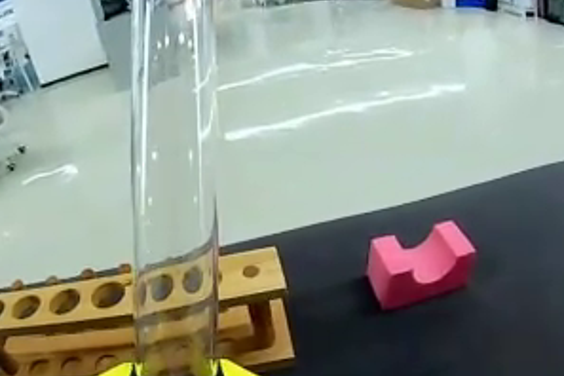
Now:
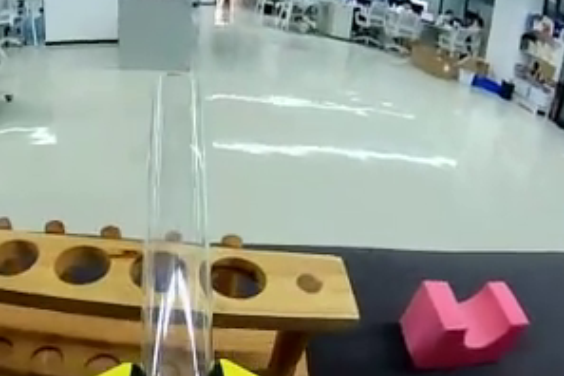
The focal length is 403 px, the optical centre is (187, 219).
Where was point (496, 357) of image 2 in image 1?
[461, 283]
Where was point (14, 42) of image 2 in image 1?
[10, 94]
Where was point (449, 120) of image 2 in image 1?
[443, 48]
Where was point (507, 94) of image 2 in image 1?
[492, 5]
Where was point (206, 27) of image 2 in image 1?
[185, 25]
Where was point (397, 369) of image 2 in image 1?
[368, 313]
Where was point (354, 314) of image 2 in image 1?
[282, 285]
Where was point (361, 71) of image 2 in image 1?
[347, 24]
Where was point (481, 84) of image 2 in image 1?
[465, 3]
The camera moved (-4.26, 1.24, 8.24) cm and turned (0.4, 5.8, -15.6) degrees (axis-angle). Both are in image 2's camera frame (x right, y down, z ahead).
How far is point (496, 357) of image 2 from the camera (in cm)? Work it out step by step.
Same point in image 1: (461, 283)
Lens distortion: too large to triangulate
Depth ≈ 20.1 cm
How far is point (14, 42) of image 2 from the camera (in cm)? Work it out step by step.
Same point in image 1: (10, 94)
Lens distortion: too large to triangulate
Depth ≈ 452.8 cm
